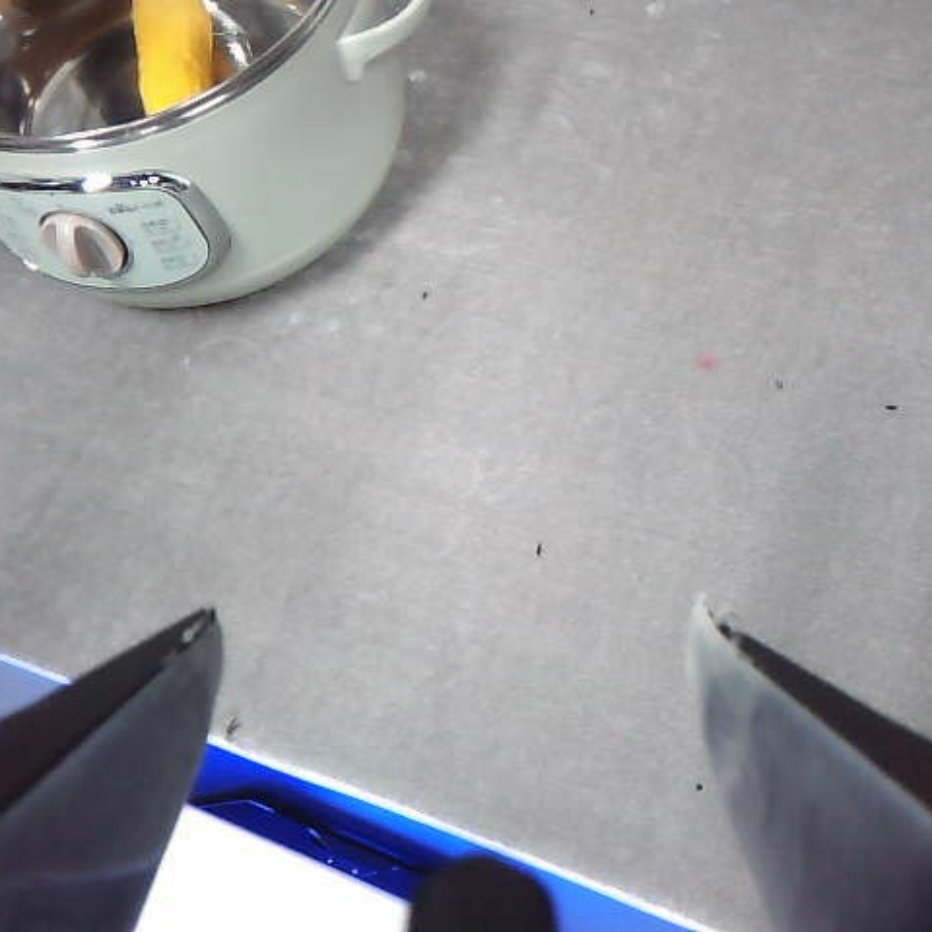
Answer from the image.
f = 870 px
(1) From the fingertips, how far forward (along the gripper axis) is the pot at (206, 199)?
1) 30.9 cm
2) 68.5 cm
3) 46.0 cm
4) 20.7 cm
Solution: 1
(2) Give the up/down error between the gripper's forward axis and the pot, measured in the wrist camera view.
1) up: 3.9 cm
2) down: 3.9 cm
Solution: 1
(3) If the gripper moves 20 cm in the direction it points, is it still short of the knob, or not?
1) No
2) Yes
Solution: 2
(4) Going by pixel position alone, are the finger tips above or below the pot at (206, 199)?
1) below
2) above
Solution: 1
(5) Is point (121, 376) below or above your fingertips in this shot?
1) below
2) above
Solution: 2
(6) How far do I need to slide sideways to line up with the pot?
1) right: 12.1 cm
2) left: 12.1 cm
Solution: 2
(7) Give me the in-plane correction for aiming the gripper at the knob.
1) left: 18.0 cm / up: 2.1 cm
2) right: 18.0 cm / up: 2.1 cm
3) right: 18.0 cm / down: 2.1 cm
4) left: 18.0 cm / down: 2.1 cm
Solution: 1
